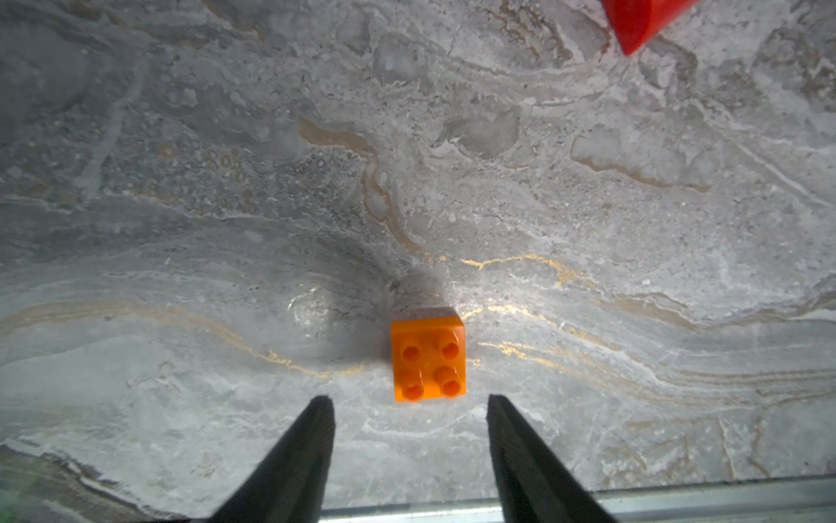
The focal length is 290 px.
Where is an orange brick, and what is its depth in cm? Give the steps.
Pixel: (428, 342)
Edges: (426, 319), (432, 398)
Apparent span = √((432 − 426)² + (398 − 319)²) = 79 px
Real span ≈ 3.3 cm
Distance from the camera = focal length × real span / apparent span = 290 × 3.3 / 79 = 12.1 cm
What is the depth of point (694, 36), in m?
0.119
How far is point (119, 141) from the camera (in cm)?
11.0
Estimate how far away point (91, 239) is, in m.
0.116
